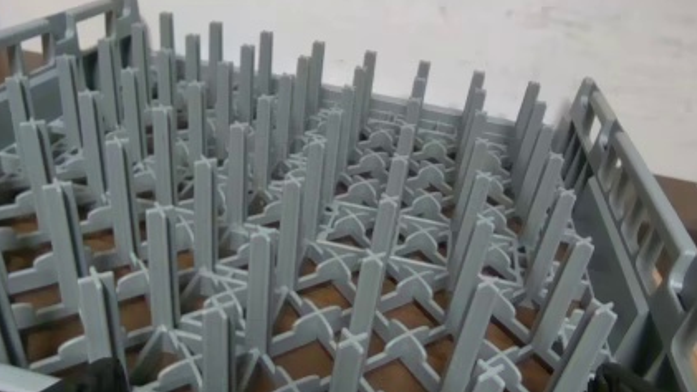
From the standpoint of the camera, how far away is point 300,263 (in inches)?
14.17

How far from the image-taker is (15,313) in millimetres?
296

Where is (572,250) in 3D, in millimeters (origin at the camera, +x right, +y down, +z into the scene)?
(127, 31, 300)

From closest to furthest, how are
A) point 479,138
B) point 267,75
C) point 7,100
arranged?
1. point 7,100
2. point 479,138
3. point 267,75

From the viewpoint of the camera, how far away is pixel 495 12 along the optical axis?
542mm

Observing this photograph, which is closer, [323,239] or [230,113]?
[323,239]

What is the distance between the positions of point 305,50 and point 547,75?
26.1 cm

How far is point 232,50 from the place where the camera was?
2.008 feet

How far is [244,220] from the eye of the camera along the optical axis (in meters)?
0.387

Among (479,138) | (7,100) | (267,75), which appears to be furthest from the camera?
(267,75)

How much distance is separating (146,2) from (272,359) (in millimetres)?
469

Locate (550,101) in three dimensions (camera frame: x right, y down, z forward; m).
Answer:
(0.218, -0.102, 0.575)

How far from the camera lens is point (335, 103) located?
595 mm

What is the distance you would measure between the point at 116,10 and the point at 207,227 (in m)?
0.339

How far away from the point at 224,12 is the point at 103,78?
152mm

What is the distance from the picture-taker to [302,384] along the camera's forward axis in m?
0.274

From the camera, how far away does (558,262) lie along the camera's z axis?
0.400 m

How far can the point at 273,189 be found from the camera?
43.6cm

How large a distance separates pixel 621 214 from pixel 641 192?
27 mm

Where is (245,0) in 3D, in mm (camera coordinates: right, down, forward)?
(-110, -211, 583)

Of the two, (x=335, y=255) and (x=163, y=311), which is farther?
(x=335, y=255)

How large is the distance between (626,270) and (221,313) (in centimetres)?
24.6

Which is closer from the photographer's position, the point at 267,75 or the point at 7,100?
the point at 7,100
